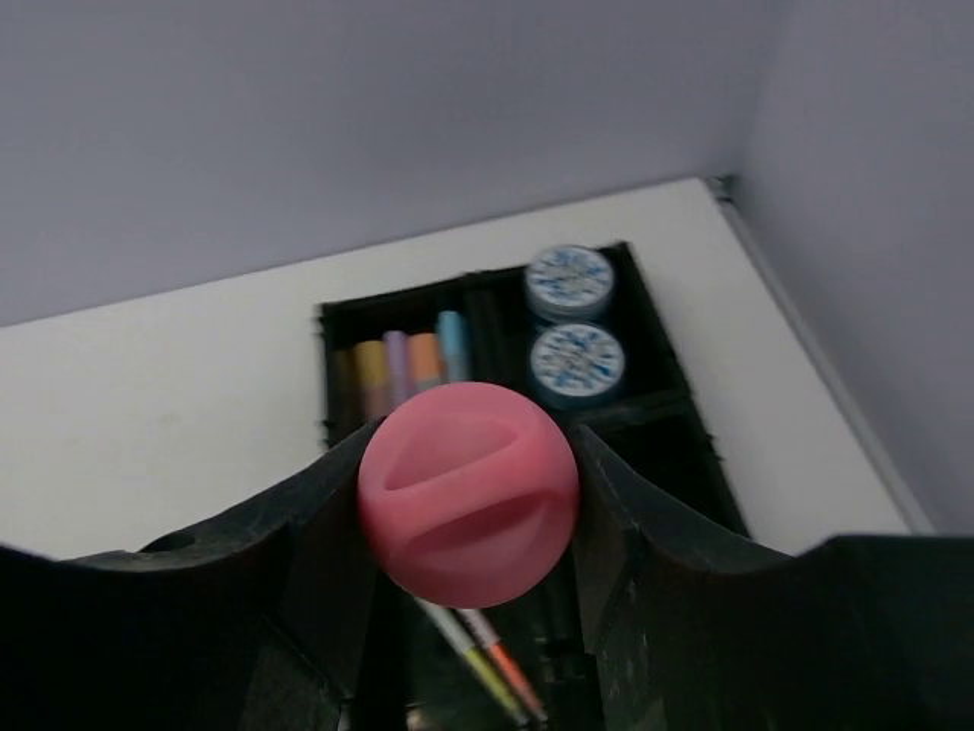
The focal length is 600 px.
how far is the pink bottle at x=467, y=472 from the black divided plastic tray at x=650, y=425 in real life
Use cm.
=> approx 29.4 cm
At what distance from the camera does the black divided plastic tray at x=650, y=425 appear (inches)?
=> Roughly 14.9 in from the viewpoint.
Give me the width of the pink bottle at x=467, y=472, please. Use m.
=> Around 0.041 m across.
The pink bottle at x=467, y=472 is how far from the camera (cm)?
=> Maybe 10.4 cm.
